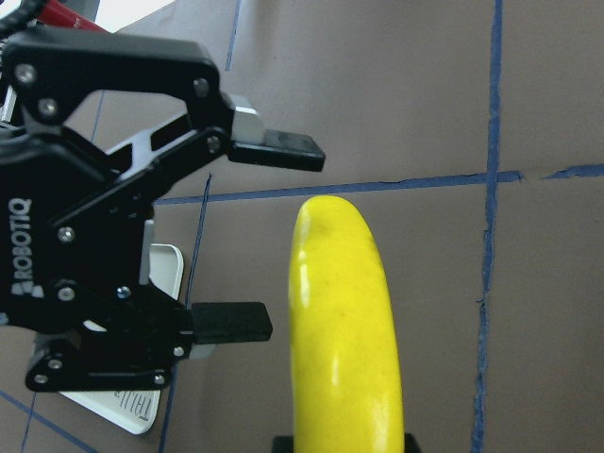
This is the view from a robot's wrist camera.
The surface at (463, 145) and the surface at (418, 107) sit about 70 mm from each other.
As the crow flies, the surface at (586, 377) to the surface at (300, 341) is 282 mm.
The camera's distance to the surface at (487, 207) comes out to 391 mm.
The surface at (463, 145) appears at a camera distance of 417 mm.
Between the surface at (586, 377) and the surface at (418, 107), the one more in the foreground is the surface at (586, 377).
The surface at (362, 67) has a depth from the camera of 514 mm.
